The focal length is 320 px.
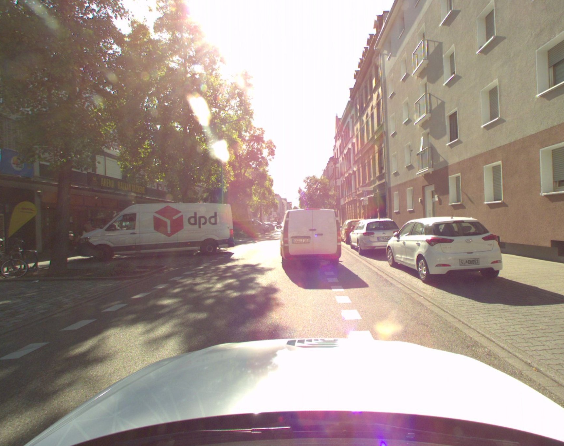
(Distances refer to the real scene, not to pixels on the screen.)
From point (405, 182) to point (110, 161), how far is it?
21.6m

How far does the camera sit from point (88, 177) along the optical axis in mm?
19209

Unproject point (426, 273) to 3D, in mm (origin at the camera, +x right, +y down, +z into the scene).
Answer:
(3297, 1123, 6949)

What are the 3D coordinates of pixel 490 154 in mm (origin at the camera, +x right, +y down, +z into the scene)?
(7645, -2467, 10961)

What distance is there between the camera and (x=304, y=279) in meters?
8.00

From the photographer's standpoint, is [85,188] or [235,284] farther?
[85,188]

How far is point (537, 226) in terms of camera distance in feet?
28.8

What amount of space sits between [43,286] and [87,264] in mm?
4801

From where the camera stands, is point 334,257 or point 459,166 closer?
point 334,257

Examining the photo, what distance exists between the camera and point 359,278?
7.90 m

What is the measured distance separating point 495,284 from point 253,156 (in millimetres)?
42009

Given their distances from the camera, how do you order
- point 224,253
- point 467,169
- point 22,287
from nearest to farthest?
1. point 22,287
2. point 467,169
3. point 224,253

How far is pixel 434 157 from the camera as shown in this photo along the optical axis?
15.7 metres

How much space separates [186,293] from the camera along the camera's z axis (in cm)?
734

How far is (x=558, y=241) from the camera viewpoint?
27.1 feet

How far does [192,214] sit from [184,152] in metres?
3.71

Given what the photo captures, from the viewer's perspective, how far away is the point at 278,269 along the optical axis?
384 inches

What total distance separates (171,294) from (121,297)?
1.10m

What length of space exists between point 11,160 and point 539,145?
19.5 m

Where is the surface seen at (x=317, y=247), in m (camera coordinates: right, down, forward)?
(1.11, 0.74, 9.60)

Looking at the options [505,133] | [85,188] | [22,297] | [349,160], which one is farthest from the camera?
[349,160]

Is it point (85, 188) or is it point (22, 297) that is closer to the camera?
point (22, 297)

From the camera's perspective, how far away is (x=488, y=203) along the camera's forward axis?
11.2 m
